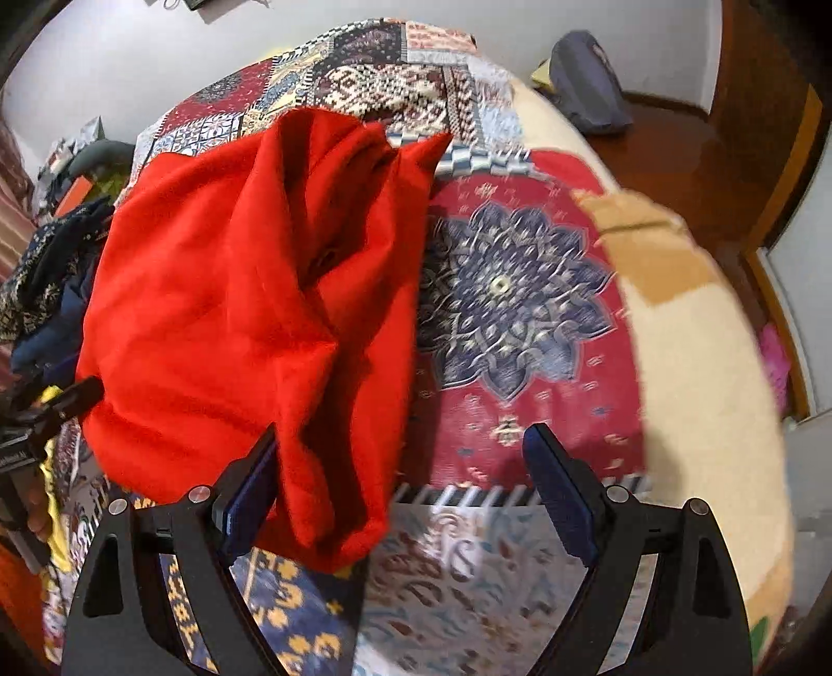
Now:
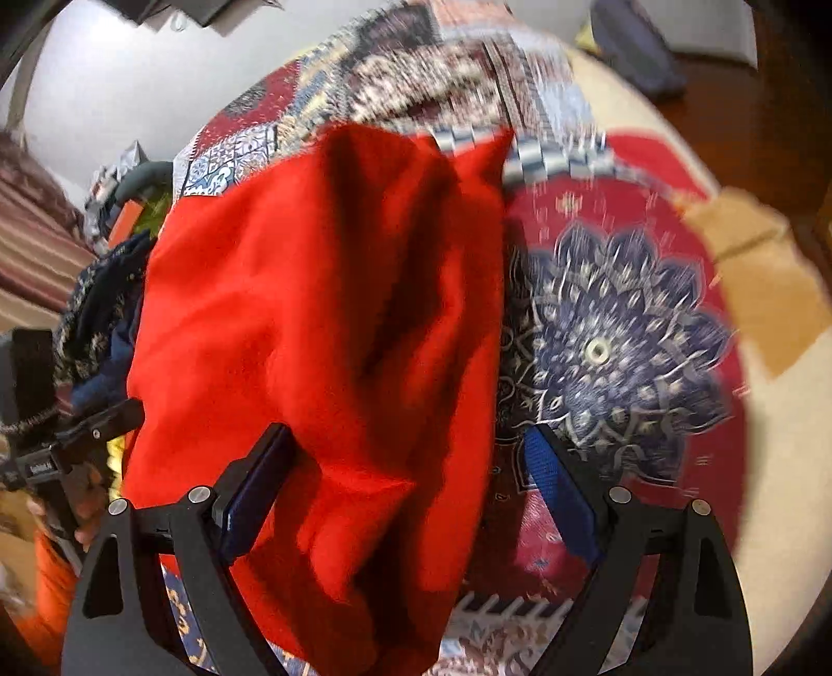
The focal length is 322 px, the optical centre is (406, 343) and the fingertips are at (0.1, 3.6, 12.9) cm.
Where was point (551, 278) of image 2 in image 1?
[466, 238]
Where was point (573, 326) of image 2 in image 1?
[481, 269]
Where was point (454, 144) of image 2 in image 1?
[400, 144]
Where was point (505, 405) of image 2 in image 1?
[426, 325]
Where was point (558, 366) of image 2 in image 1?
[469, 296]
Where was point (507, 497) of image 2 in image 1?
[430, 393]
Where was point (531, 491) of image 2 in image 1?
[450, 389]
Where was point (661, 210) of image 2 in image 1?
[560, 198]
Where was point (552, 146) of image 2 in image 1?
[481, 153]
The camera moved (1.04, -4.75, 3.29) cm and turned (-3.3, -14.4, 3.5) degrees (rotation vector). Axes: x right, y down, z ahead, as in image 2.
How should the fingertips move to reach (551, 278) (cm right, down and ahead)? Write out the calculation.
Match in image 1: (466, 238)
Lens distortion: small
Without the rotation = (466, 238) rotated by (3.3, 14.4, -3.5) degrees = (550, 201)
Shift in y = 201 - 278 = -77 px
Pixels from centre = 201 - 343 = -142 px
Depth = (focal length × move down - pixels from centre × move ahead) / shift = (322 × (-4.75) - (-142) × 3.29) / (-77) = (-1529.5 - (-467.18)) / (-77) = -1062.32 / (-77) = 13.8 cm
Right of the camera ≈ 6.8 cm
Down from the camera ≈ -3.0 cm
From the fingertips = (right, down, depth) - fingertips = (6.8, -3.0, 13.8) - (0.1, 3.6, 12.9) = (6.7, -6.6, 0.9) cm
Would closing now pinch that exact spot? no
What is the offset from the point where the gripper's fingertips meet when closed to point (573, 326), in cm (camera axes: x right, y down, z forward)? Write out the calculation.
Match in image 1: (481, 269)
Lens distortion: large, but it has little effect on this depth
Without the rotation = (481, 269) rotated by (3.3, 14.4, -3.5) degrees = (570, 233)
Shift in y = 233 - 326 = -93 px
Pixels from centre = 233 - 343 = -110 px
Depth = (focal length × move down - pixels from centre × move ahead) / shift = (322 × (-4.75) - (-110) × 3.29) / (-93) = (-1529.5 - (-361.9)) / (-93) = -1167.6 / (-93) = 12.6 cm
Right of the camera ≈ 7.3 cm
Down from the camera ≈ -0.7 cm
From the fingertips = (right, down, depth) - fingertips = (7.3, -0.7, 12.6) - (0.1, 3.6, 12.9) = (7.2, -4.3, -0.3) cm
Would closing now pinch that exact spot? no
